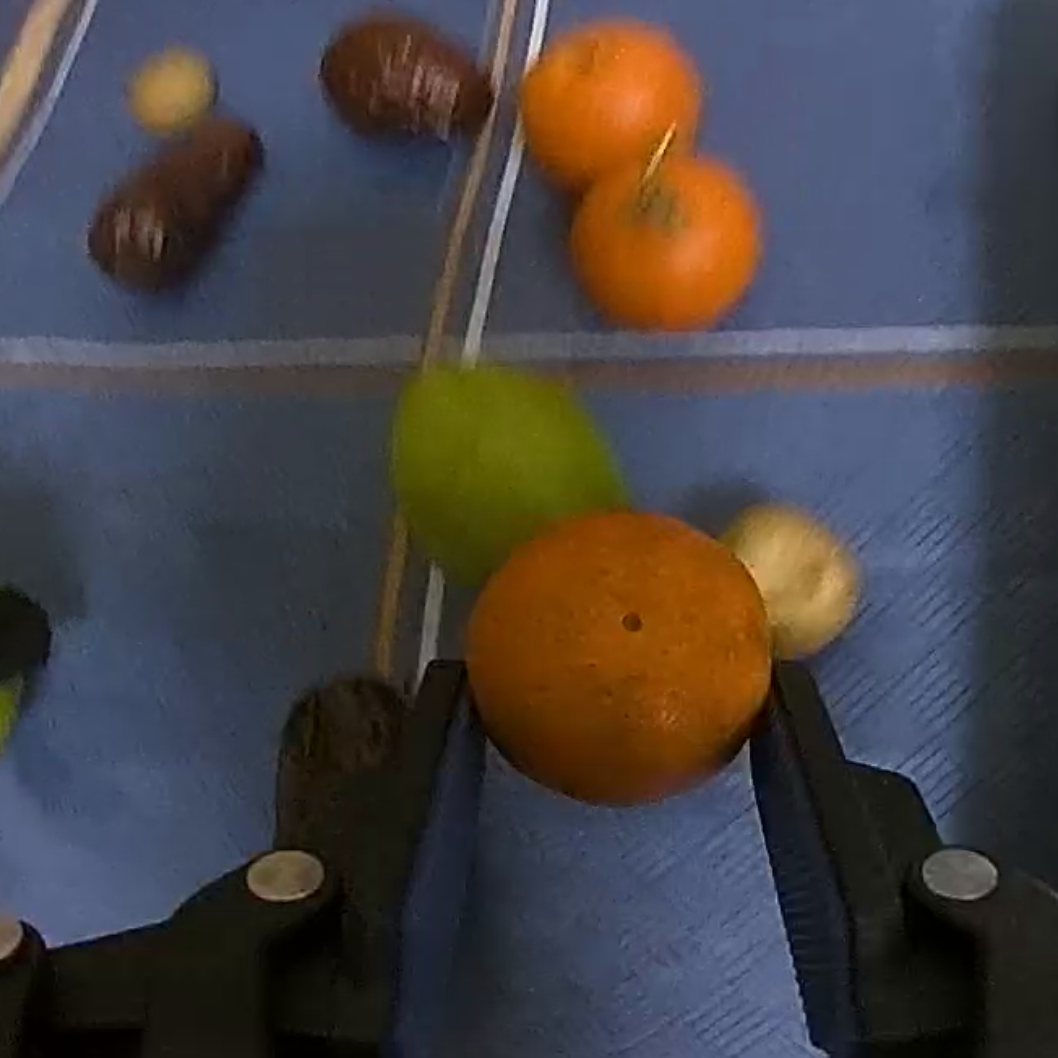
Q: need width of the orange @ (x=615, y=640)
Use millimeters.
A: 35mm
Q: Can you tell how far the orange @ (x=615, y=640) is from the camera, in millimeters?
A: 105mm
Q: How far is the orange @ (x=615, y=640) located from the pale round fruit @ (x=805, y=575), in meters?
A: 0.057m
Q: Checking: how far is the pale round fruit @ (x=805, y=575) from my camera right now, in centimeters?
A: 15.3cm
